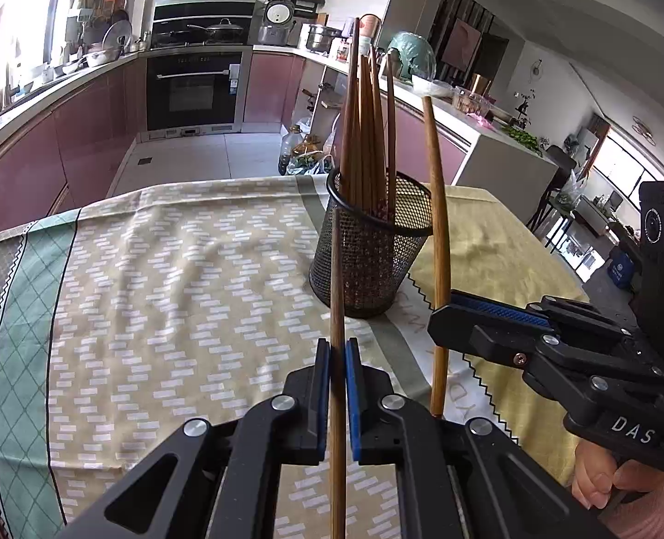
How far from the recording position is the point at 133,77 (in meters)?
1.334

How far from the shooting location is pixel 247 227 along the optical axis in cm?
27.8

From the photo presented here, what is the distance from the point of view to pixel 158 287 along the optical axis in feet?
0.677

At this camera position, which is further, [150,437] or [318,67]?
[318,67]

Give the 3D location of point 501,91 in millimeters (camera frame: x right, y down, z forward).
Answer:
(2674, -2837, 3254)

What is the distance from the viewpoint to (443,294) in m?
0.109

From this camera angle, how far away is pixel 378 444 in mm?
66

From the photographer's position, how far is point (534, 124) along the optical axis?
355.4cm

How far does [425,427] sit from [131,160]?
7.543 ft

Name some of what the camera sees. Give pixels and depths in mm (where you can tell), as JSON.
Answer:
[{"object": "bench", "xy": [170, 300], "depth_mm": 200}, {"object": "patterned cloth", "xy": [193, 263], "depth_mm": 229}, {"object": "black mesh holder", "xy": [368, 258]}]

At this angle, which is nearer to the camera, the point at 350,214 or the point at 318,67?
the point at 350,214

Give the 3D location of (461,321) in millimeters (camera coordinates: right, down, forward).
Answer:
(50, 20, 101)

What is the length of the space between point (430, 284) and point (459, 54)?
3896mm

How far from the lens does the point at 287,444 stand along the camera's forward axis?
2.63 inches

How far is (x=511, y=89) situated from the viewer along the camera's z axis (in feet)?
10.405

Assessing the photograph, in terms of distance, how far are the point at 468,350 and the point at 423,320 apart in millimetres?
149

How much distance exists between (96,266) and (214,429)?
0.233m

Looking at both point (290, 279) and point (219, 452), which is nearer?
point (219, 452)
